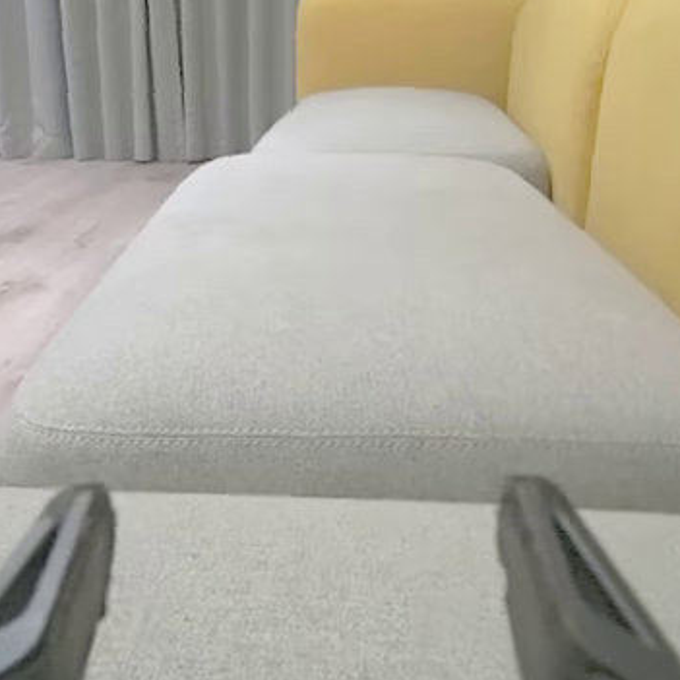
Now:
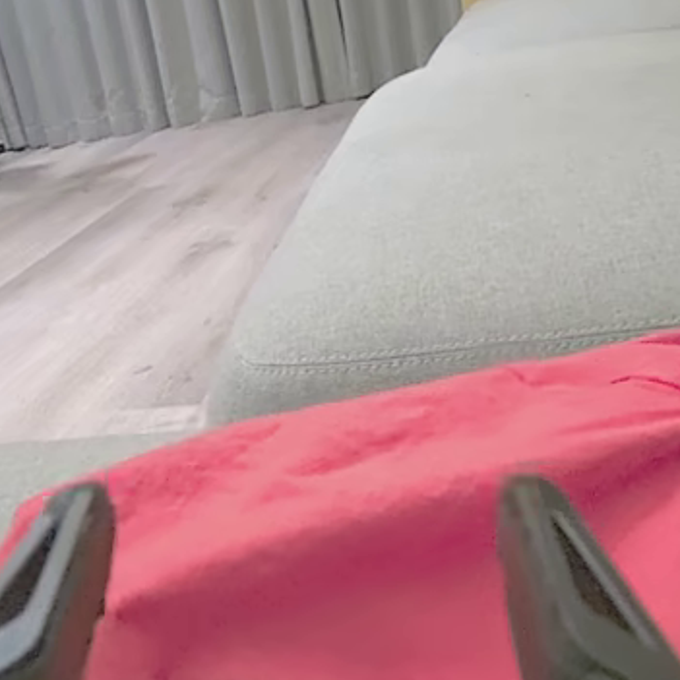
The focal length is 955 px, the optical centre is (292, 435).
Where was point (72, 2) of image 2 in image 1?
out of view
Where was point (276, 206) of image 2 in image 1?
[94, 256]
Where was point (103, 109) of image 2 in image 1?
out of view
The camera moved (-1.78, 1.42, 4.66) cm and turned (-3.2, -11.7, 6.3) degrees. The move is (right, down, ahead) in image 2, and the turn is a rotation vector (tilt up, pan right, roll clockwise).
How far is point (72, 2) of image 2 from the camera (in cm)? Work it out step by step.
Match in image 1: out of view, so can't triangulate
Depth by eye ≈ 362.6 cm
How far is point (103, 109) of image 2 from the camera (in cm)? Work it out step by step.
Match in image 1: out of view, so can't triangulate
Depth by eye ≈ 378.4 cm
